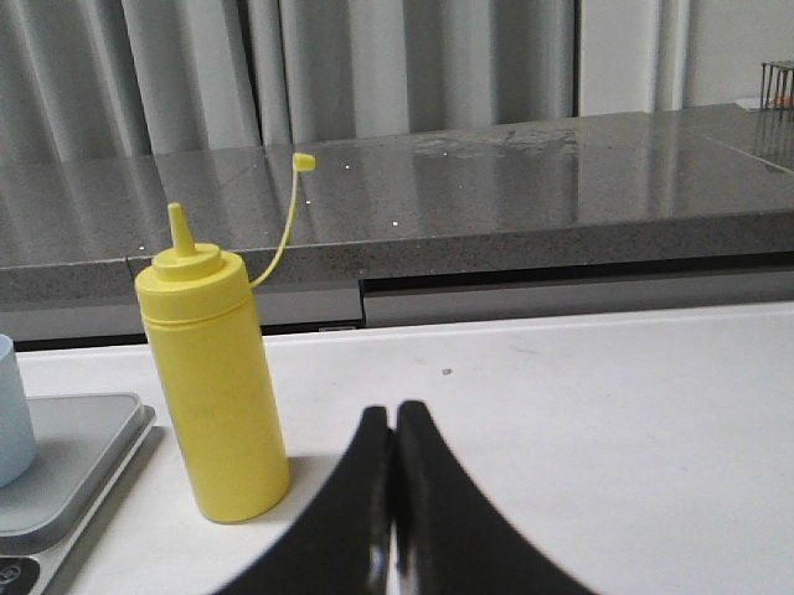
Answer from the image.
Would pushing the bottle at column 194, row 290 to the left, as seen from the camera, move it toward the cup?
Yes.
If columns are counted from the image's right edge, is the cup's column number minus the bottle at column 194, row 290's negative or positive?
Positive.
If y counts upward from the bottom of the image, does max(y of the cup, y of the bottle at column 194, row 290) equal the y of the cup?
No.
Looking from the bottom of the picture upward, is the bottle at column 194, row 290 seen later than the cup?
Yes.
